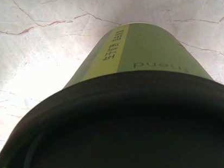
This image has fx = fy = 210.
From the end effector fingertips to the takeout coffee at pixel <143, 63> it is 1.8in.
